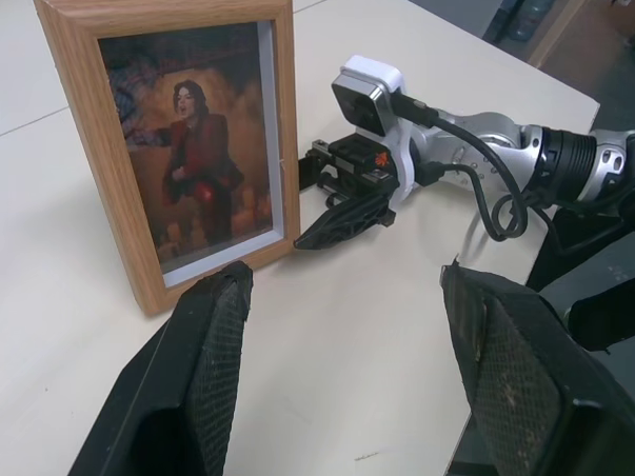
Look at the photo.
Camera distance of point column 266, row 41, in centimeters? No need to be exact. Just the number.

22

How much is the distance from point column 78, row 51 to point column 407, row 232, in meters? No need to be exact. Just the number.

0.26

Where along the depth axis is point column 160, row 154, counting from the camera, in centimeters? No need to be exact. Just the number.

22

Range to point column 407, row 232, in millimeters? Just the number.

350

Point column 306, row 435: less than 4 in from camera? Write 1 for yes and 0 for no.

0

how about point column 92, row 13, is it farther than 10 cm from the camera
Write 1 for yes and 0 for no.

1

